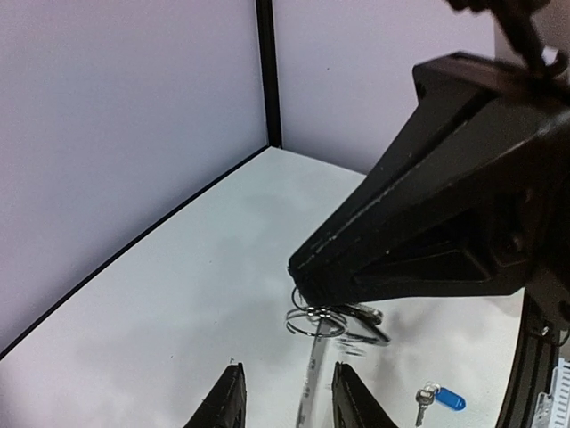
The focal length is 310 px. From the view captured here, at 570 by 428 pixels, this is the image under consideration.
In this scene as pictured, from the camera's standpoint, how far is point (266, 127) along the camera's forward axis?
0.860 m

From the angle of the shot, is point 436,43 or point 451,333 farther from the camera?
point 436,43

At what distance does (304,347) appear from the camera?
15.79 inches

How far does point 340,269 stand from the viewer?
0.081 metres

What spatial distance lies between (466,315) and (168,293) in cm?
49.1

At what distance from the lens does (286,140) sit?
0.893 metres

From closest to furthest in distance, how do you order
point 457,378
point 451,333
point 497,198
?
point 497,198 → point 457,378 → point 451,333

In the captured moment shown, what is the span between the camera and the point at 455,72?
3.25 inches

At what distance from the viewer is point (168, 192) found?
656 mm

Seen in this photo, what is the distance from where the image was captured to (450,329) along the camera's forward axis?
0.391 metres

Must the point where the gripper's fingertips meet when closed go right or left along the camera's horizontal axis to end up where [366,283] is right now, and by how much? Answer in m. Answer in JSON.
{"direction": "right", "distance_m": 0.024}

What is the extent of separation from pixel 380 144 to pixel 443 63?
655mm

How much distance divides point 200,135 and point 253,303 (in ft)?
1.338

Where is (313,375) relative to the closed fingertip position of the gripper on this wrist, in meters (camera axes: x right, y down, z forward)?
(0.043, 0.157, 0.272)

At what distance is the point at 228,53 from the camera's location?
642 millimetres

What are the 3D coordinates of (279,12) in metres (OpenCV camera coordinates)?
(0.001, -0.503, 0.650)

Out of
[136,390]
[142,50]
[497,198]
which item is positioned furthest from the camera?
[142,50]

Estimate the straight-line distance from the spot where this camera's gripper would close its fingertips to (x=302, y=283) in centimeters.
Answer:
3.6

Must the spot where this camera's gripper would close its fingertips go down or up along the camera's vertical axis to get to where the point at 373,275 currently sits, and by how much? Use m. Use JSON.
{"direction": "up", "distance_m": 0.036}

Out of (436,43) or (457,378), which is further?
(436,43)

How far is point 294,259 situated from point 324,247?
0.011 m

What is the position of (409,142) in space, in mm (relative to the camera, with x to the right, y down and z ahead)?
(38, -21, 81)

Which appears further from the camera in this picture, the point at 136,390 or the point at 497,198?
the point at 136,390

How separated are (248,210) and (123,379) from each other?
0.406 m

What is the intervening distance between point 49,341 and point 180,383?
0.910 ft

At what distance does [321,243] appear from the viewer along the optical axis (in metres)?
0.085

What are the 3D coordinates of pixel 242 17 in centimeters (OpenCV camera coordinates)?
(-8.6, -47.2, 62.5)
